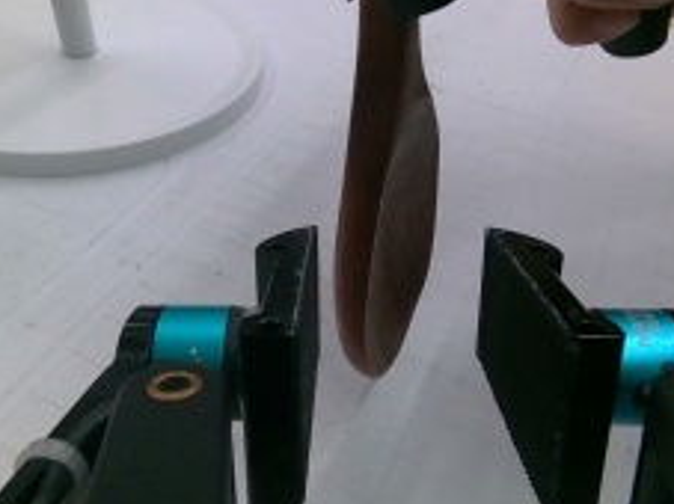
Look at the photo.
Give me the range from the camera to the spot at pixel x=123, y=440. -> 6.0 cm, roughly.
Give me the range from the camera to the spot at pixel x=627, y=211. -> 32.1 cm, roughly.
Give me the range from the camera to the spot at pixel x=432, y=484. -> 20.8 cm, roughly.
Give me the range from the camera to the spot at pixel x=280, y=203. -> 30.2 cm, roughly.
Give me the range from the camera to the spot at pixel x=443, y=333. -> 25.4 cm, roughly.
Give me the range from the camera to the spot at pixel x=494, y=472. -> 21.2 cm, roughly.
